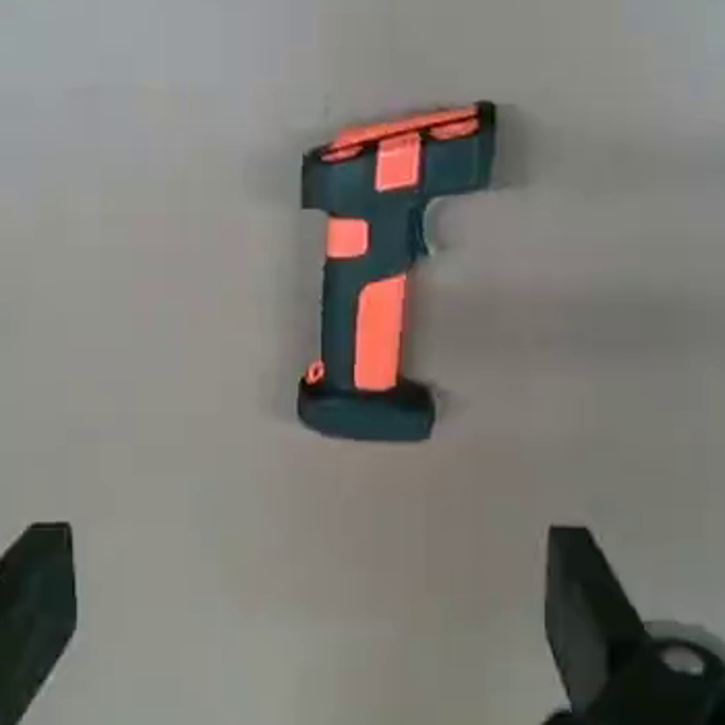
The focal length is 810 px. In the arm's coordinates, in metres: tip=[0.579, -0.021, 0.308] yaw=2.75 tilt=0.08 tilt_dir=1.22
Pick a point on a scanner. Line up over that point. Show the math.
Scanner: pixel (375, 266)
Where the gripper would land: (349, 266)
Error right in the image ≈ 0.014 m
Error up in the image ≈ 0.000 m
Image right, in the arm's axes = (cos(yaw), sin(yaw)) = (cos(2.75), sin(2.75)) = (-0.924, 0.382)
Image up, in the arm's axes = (-sin(yaw), cos(yaw)) = (-0.382, -0.924)
Move = error right × image right + error up × image up = 0.014 × (-0.924, 0.382) + 0.000 × (-0.382, -0.924) = (-0.013, 0.005) m
Target = tip + move = (0.579, -0.021) + (-0.013, 0.005) = (0.566, -0.016) m
Length of the move = √((-0.013)² + 0.005²) = 0.014 m
Lined up already (within 0.02 m)? 0.014 < 0.02, so yes
